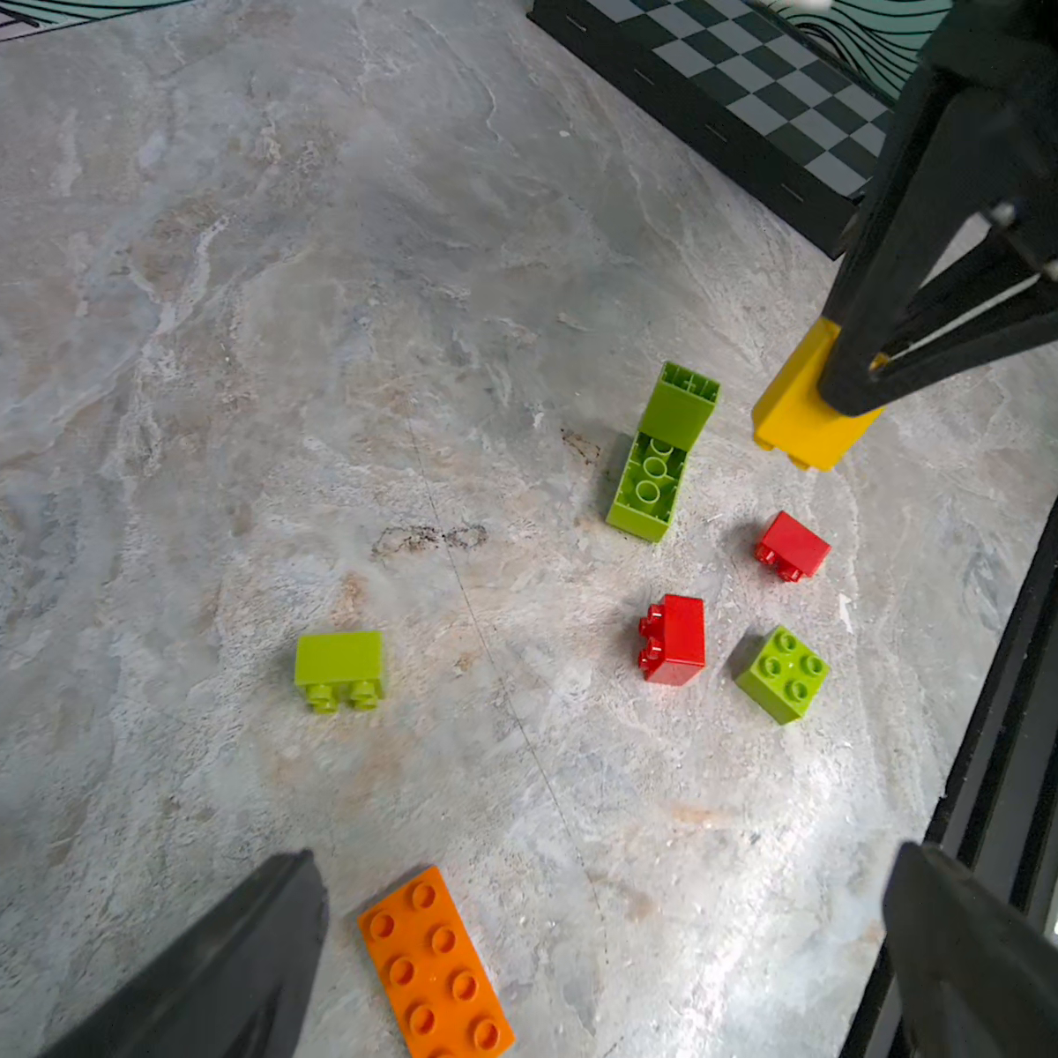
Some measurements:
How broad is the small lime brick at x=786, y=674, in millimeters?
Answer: about 32 millimeters
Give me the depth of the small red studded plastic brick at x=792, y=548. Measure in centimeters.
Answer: about 31.5 centimeters
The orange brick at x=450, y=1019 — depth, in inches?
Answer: about 8.3 inches
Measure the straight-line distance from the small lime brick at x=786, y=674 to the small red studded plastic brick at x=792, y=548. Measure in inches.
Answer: about 2.5 inches
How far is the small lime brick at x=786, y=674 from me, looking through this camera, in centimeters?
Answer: about 29.0 centimeters
